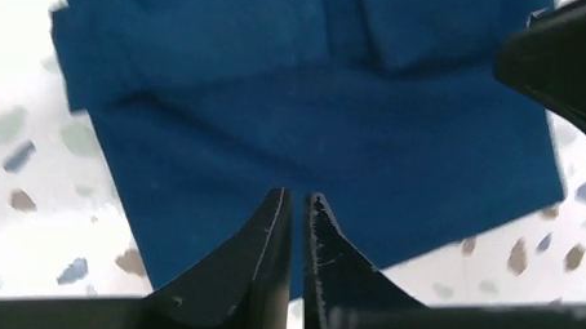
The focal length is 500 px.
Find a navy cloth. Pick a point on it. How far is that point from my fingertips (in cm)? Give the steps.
Where the fingertips would meet: pixel (296, 202), depth ~ 14.8 cm
Navy cloth: pixel (236, 66), depth ~ 21.1 cm
Forward = object depth - fingertip depth = 21.1 - 14.8 = 6.3 cm
Right of the fingertips ~ -2.9 cm
Down from the fingertips ~ -4.6 cm
Straight-line distance = sqrt(forward**2 + right**2 + down**2) = sqrt(6.3**2 + (-2.9)**2 + (-4.6)**2) = 8.3 cm
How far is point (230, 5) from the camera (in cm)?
20.5
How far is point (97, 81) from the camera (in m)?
0.197
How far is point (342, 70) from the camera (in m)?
0.237
